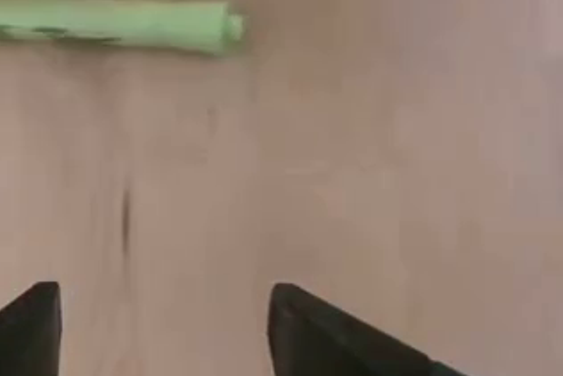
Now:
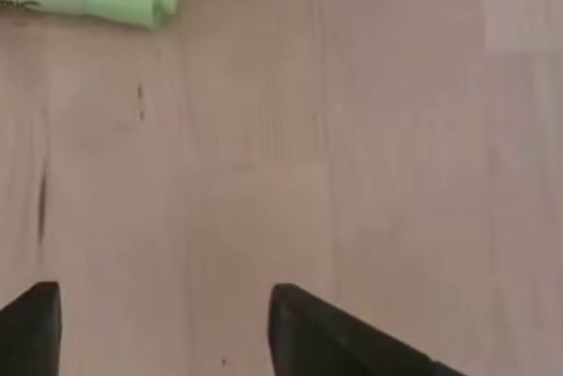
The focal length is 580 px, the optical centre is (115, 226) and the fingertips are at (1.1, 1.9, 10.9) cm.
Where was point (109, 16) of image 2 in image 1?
[181, 46]
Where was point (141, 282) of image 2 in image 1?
[217, 290]
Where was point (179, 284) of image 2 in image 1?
[252, 291]
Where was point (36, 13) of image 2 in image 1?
[115, 47]
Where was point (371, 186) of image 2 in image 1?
[435, 193]
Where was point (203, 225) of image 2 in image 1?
[274, 235]
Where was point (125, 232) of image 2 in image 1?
[201, 243]
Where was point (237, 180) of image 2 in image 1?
[305, 192]
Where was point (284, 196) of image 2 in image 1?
[350, 206]
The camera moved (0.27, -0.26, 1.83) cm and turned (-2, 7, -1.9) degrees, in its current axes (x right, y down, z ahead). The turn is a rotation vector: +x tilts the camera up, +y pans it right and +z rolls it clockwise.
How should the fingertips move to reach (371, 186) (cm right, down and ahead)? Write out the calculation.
Same point in image 1: (435, 193)
Lens distortion: small, but there's too little parallax to triangulate reliably
Estimated depth ≈ 18.3 cm
Right of the camera = (x − centre x) × depth / focal length = (371 − 115) × 18.3 / 580 = 8.1 cm
Down from the camera = (y − centre y) × depth / focal length = (186 − 226) × 18.3 / 580 = -1.3 cm
Offset = (right, down, depth) − fingertips = (8.1, -1.3, 18.3) − (1.1, 1.9, 10.9) = (7.0, -3.2, 7.4) cm
Would closing now pinch that exact spot? no
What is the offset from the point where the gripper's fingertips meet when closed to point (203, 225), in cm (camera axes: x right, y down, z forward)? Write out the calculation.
Same point in image 1: (274, 235)
Lens distortion: small
Without the rotation = (274, 235) rotated by (2, -7, 1.9) degrees = (200, 219)
Parallax in y = 219 − 225 = -6 px, too small to triangulate
Estimated depth ≈ 19.5 cm
Right of the camera = (x − centre x) × depth / focal length = (203 − 115) × 19.5 / 580 = 3.0 cm
Down from the camera = (y − centre y) × depth / focal length = (225 − 226) × 19.5 / 580 = 0.0 cm
Offset = (right, down, depth) − fingertips = (3.0, 0.0, 19.5) − (1.1, 1.9, 10.9) = (1.9, -1.9, 8.6) cm
Would closing now pinch that exact spot? no
